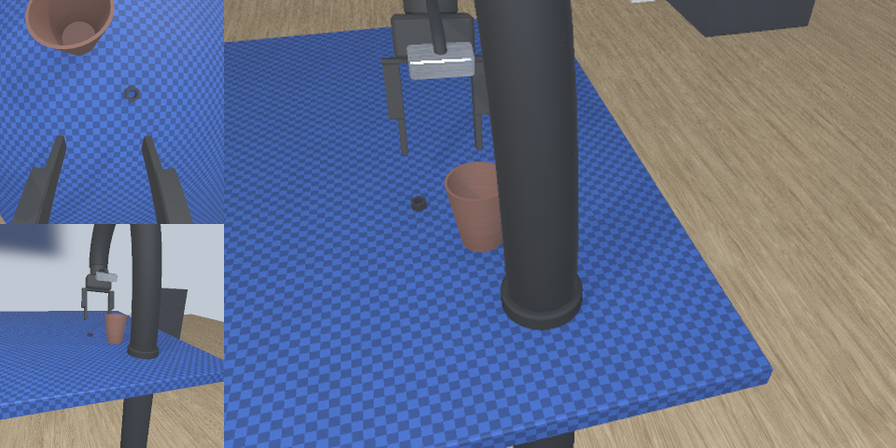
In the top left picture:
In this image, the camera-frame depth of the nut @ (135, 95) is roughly 0.194 meters.
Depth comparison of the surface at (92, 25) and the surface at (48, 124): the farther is the surface at (48, 124).
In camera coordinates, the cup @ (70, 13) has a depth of 0.140 meters.
